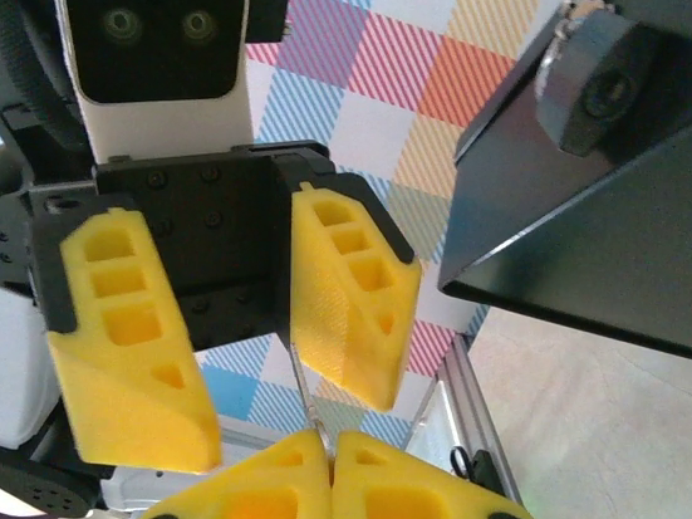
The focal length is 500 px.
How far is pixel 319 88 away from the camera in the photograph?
0.590 meters

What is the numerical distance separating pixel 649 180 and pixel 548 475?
0.349 m

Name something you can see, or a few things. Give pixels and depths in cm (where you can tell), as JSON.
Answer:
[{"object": "key", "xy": [310, 404]}, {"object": "grey fitting", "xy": [587, 83], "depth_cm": 12.3}, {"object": "dark box", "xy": [631, 221], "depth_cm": 14.4}]

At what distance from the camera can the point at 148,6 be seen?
0.117 meters

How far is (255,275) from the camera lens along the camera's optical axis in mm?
173

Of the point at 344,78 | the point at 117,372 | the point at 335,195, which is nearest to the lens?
the point at 117,372

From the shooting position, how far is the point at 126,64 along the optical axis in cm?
12.5

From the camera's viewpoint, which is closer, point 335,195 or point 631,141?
point 631,141

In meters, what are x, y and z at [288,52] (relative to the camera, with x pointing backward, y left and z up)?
(-0.575, 0.068, 0.241)

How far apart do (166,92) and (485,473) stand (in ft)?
1.540

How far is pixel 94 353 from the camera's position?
0.092 metres

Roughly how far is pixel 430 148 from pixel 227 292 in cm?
49.1

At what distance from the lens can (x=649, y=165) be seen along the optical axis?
0.393ft

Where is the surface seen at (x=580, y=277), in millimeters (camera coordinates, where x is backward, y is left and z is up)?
(-186, -87, -7)

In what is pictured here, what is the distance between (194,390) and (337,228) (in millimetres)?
60

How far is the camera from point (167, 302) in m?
0.105

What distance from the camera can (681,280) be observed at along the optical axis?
17.1 cm

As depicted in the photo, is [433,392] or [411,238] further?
[433,392]
